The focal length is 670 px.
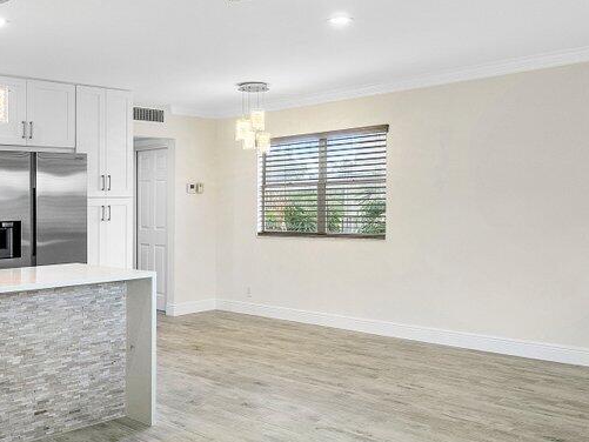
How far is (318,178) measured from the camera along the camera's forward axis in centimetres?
749

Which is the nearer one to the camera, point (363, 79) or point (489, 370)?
point (489, 370)

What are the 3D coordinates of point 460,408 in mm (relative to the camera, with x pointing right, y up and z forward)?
(1075, -1212, 4426)

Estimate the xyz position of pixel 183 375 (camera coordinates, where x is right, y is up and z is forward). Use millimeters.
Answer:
(-856, -1185, 5189)

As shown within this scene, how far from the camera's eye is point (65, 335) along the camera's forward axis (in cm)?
392

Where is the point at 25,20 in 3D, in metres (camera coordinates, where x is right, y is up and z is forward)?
(-1.75, 1.31, 4.27)

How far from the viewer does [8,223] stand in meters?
5.94

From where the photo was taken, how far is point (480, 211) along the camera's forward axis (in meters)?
6.06

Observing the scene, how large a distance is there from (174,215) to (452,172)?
3457 millimetres

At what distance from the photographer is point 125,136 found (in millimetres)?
6907

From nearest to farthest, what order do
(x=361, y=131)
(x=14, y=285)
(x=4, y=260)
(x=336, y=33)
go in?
(x=14, y=285)
(x=336, y=33)
(x=4, y=260)
(x=361, y=131)

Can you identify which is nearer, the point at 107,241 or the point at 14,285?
the point at 14,285

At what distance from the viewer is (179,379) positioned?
16.7 feet

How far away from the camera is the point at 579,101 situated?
5463 mm

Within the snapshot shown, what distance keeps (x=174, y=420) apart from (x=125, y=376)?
0.41m

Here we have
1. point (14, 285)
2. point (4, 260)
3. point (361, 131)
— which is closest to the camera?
point (14, 285)

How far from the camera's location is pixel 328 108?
7309mm

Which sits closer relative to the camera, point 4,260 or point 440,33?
point 440,33

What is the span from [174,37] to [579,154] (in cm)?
335

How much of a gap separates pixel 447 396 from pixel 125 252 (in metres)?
3.79

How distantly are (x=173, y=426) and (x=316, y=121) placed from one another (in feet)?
13.8

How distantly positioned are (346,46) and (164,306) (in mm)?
4428

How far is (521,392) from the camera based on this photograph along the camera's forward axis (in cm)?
480
